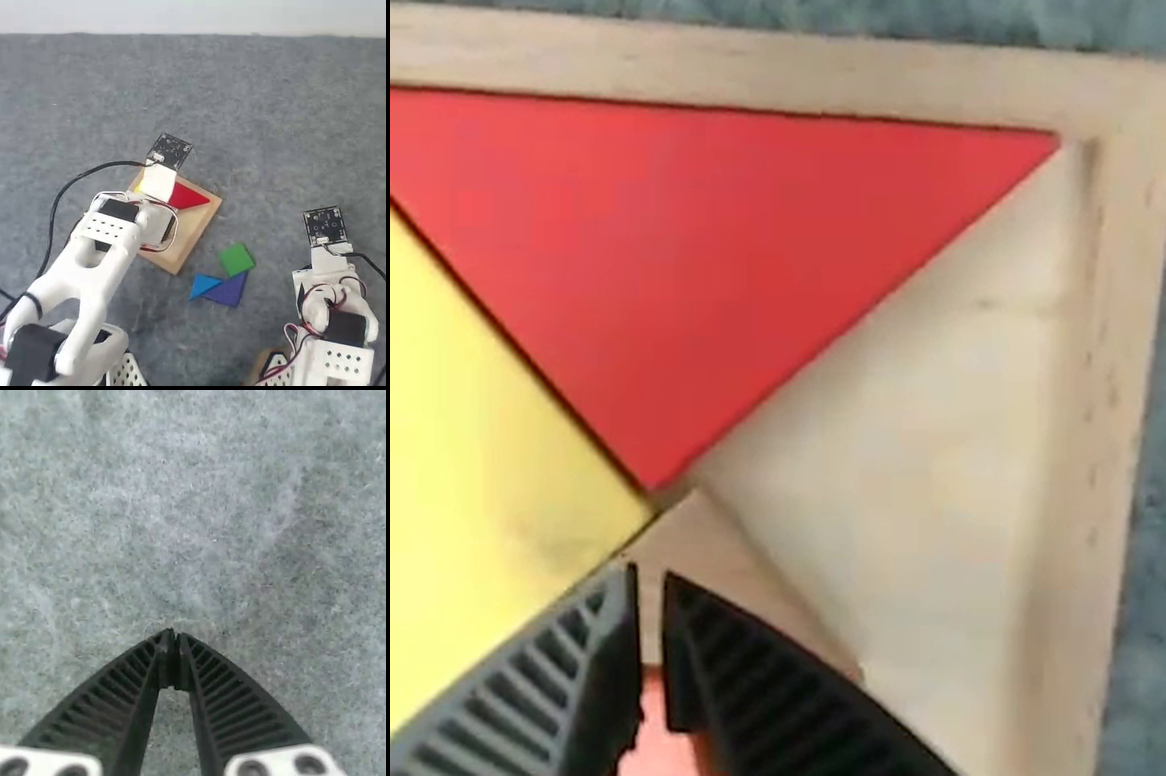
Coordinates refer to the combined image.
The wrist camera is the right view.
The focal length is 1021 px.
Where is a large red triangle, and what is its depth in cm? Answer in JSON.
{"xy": [681, 255], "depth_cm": 13.2}
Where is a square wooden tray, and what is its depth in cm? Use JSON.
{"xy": [1135, 391], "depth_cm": 13.4}
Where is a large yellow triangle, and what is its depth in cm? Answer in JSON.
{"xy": [409, 482], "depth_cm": 13.7}
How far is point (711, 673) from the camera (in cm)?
10.9
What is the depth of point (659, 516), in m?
0.14
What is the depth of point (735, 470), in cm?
14.3
